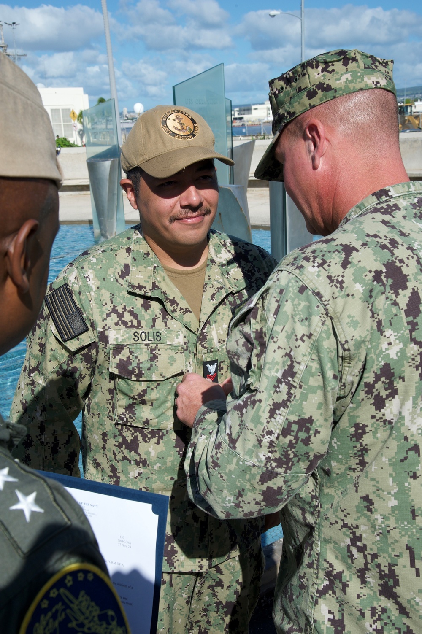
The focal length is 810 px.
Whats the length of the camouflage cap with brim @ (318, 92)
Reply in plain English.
Best guess, 0.25 meters.
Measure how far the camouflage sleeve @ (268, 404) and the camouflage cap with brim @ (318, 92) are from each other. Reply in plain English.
About 0.47 meters.
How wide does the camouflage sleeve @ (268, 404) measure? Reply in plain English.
Around 0.18 meters, I'd say.
